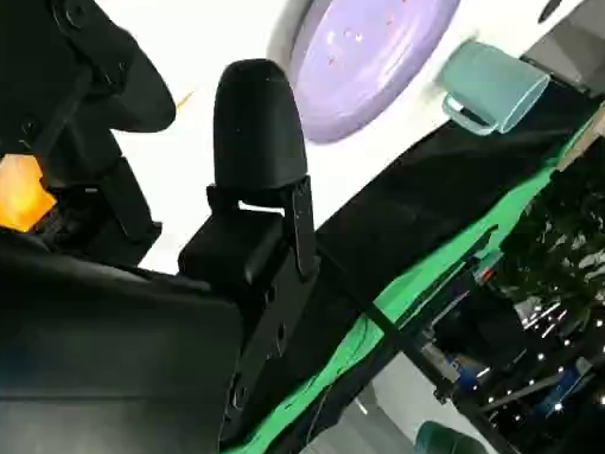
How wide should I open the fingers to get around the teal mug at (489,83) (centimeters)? The width across the teal mug at (489,83) works out to 11.3 centimeters.
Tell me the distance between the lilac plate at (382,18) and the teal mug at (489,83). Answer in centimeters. The straight-line distance between the lilac plate at (382,18) and the teal mug at (489,83) is 20.7 centimeters.
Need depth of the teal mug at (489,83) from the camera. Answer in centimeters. The teal mug at (489,83) lies at roughly 50.8 centimeters from the camera.
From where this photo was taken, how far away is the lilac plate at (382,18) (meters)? The lilac plate at (382,18) sits 0.372 meters from the camera.
